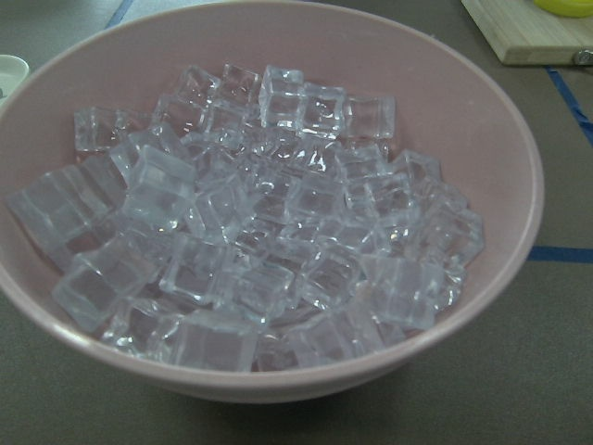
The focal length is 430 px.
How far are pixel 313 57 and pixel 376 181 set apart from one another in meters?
0.086

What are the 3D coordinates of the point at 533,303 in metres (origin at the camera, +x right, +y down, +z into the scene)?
(0.125, 0.042, 0.229)

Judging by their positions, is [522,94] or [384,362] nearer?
[384,362]

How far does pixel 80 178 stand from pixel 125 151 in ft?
0.084

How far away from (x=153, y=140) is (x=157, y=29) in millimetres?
64

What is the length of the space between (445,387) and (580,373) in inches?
2.65

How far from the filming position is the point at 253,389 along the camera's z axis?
0.104 meters

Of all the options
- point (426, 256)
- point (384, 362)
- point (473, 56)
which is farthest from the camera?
point (473, 56)

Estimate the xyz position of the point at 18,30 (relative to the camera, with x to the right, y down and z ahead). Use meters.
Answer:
(-0.257, -0.180, 0.396)

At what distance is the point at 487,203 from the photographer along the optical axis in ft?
0.592

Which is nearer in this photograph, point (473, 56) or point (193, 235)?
point (193, 235)

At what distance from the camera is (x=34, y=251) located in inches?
6.05

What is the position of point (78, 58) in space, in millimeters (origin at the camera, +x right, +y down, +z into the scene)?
(-99, -75, 194)

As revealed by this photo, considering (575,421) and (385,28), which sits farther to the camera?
(385,28)

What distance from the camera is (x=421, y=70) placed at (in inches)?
8.54

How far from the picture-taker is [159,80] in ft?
0.735

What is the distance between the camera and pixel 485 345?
0.699 ft

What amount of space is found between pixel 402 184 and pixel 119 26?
0.154 m

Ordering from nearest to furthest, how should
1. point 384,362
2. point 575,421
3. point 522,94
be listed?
point 384,362
point 575,421
point 522,94

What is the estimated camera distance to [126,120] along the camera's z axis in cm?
20.2

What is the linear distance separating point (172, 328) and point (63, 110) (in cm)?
11.6

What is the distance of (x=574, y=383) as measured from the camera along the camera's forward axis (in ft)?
0.663

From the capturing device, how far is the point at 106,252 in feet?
0.495
